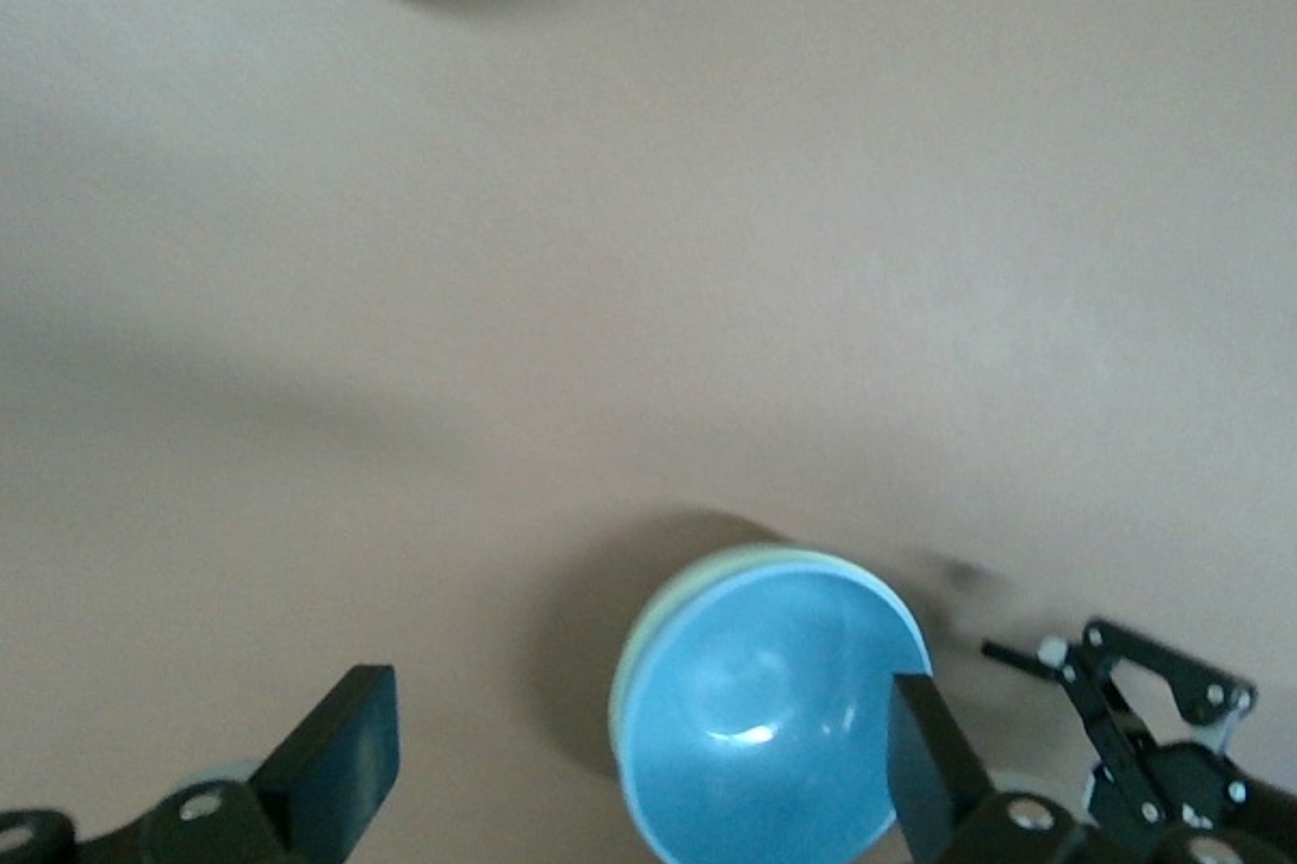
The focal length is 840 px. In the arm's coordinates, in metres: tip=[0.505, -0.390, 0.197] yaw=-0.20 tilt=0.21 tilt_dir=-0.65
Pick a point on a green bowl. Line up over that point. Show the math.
Green bowl: pixel (628, 662)
Where the gripper would land: (584, 466)
Gap right in the picture ≈ 0.011 m
Gap up in the picture ≈ -0.068 m
Picture right, in the arm's axes = (cos(yaw), sin(yaw)) = (cos(-0.20), sin(-0.20)) = (0.980, -0.199)
Picture up, in the arm's axes = (-sin(yaw), cos(yaw)) = (0.199, 0.980)
Move = gap right × picture right + gap up × picture up = 0.011 × (0.980, -0.199) + (-0.068) × (0.199, 0.980) = (-0.003, -0.069) m
Target = tip + move = (0.505, -0.390) + (-0.003, -0.069) = (0.502, -0.459) m
Distance to move = √((-0.003)² + (-0.069)²) = 0.069 m
Lined up before the move (within 0.02 m)? 0.069 ≥ 0.02, so no
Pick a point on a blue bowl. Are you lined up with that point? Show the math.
Blue bowl: pixel (765, 740)
Where the gripper would land: (584, 466)
Gap right in the picture ≈ 0.074 m
Gap up in the picture ≈ -0.130 m
Picture right, in the arm's axes = (cos(yaw), sin(yaw)) = (cos(-0.20), sin(-0.20)) = (0.980, -0.199)
Picture up, in the arm's axes = (-sin(yaw), cos(yaw)) = (0.199, 0.980)
Move = gap right × picture right + gap up × picture up = 0.074 × (0.980, -0.199) + (-0.130) × (0.199, 0.980) = (0.047, -0.142) m
Target = tip + move = (0.505, -0.390) + (0.047, -0.142) = (0.552, -0.532) m
Distance to move = √(0.047² + (-0.142)²) = 0.150 m
Lined up (within 0.02 m)? 0.150 ≥ 0.02, so no
